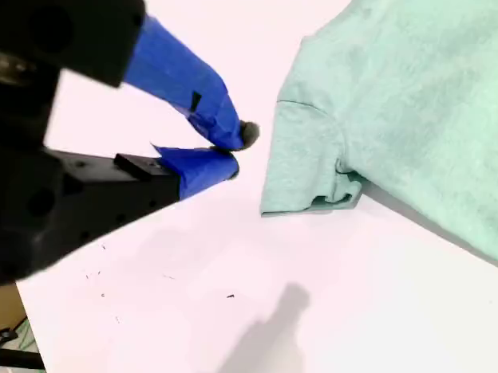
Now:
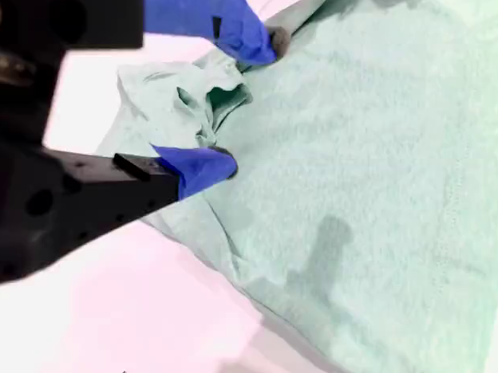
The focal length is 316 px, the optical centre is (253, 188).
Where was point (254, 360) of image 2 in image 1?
[391, 313]
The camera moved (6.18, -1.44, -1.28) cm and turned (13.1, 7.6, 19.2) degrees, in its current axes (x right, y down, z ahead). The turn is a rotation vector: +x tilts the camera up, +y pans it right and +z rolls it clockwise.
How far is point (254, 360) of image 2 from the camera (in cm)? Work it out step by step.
Match in image 1: (391, 313)
Lens distortion: small
Corrected for the turn = (391, 313) rotated by (-13.1, -7.6, -19.2) degrees = (402, 343)
Shift in x = 402 − 254 = 148 px
Pixels from centre = 402 − 253 = 149 px
Depth = (focal length × move right − pixels from centre × move ahead) / shift = (316 × 6.18 − 149 × (-1.28)) / 148 = (1952.88 − (-190.72)) / 148 = 2143.6 / 148 = 14.5 cm
